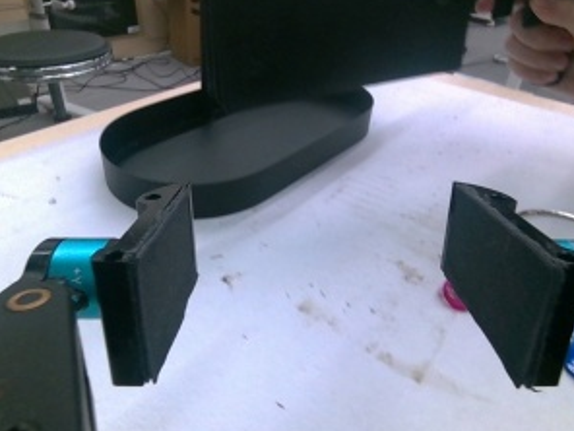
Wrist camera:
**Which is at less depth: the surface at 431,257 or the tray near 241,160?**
Should be the surface at 431,257.

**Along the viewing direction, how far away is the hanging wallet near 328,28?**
The camera is 26.1cm from the hanging wallet near 328,28.

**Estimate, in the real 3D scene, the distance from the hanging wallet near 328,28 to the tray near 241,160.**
Roughly 15.2cm in a straight line.

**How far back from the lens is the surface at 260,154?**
Its depth is about 39.1cm.

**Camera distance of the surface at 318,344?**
Looks like 22.4cm.

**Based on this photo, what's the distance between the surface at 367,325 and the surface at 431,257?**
It comes to 8.0cm.

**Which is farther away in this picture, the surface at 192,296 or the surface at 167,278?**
It would be the surface at 192,296.

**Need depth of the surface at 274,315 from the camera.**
Maybe 23.8cm.

